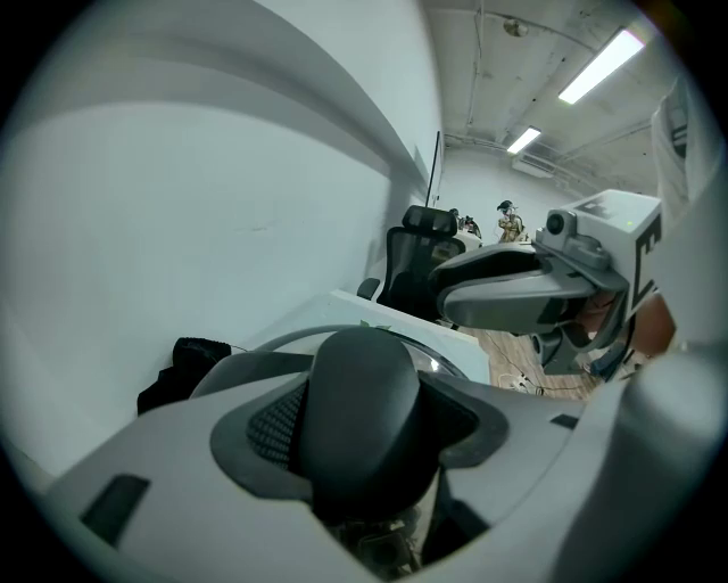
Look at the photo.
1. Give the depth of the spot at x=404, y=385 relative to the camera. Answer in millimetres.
93 millimetres.
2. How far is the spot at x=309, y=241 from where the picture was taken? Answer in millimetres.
612 millimetres.
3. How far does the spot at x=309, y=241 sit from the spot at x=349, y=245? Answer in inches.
12.9 inches.
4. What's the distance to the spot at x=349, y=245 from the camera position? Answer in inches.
35.7 inches.
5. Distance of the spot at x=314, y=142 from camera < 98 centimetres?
Yes.
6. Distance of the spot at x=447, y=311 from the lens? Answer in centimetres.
10.0 centimetres.
